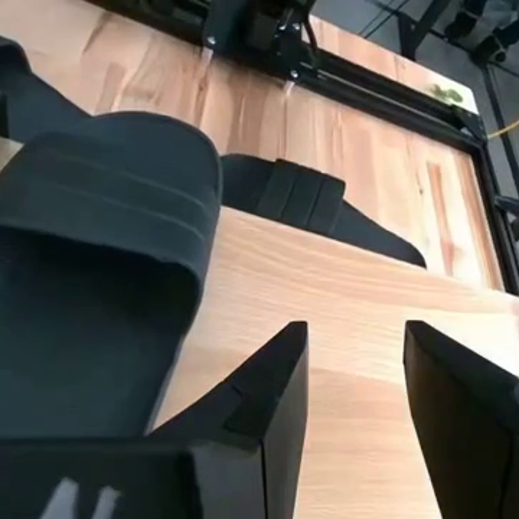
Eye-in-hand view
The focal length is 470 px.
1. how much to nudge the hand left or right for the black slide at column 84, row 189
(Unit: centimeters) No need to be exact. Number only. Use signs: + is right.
-10
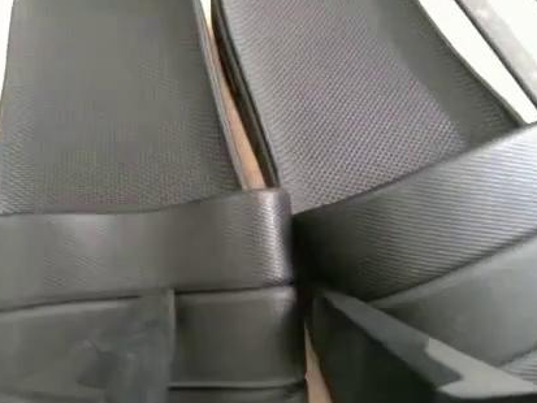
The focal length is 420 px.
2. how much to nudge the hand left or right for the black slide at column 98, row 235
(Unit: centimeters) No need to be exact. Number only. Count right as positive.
-4
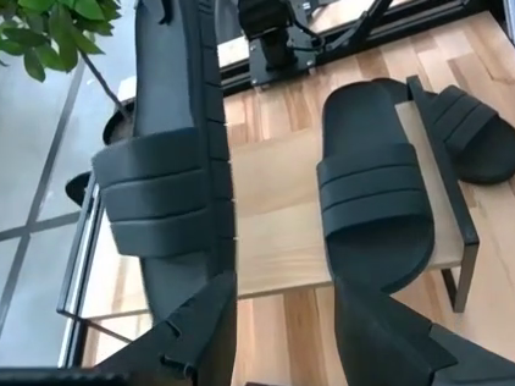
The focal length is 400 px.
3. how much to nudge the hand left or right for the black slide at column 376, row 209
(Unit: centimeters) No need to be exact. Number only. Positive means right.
9
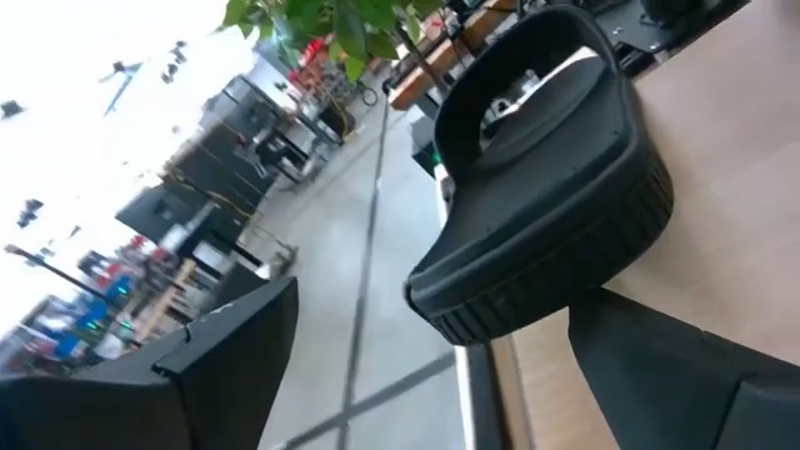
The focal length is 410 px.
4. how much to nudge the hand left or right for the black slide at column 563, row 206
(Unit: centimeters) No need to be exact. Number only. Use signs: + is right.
2
